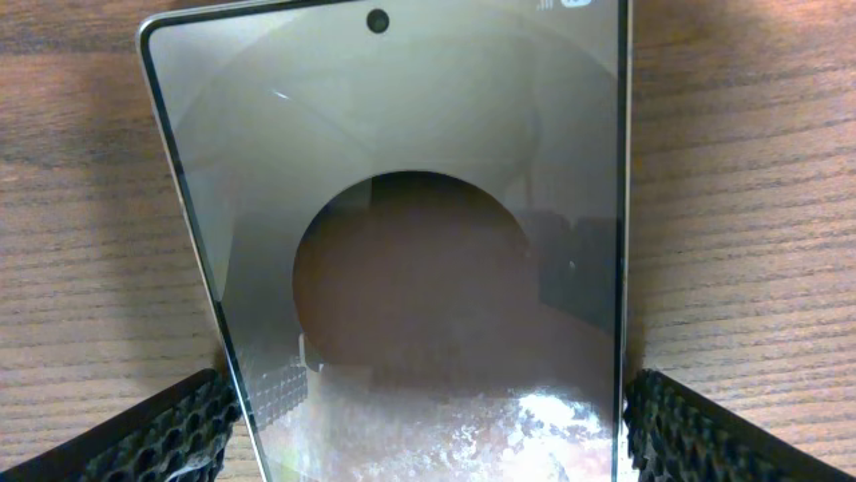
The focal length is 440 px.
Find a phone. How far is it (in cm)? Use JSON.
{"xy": [396, 131], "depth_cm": 7.1}
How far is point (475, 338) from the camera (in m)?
0.083
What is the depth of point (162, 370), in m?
0.090
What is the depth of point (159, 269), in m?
0.083
